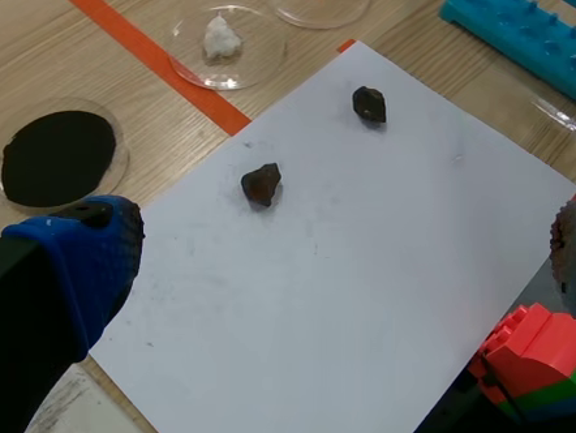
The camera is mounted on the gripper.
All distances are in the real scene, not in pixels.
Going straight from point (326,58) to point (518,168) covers 0.166 meters.
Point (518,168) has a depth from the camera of 0.355 meters.
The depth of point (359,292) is 0.308 meters.
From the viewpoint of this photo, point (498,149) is 0.363 meters away.
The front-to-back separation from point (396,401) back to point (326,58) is 0.125 meters.
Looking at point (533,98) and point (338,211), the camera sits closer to point (338,211).
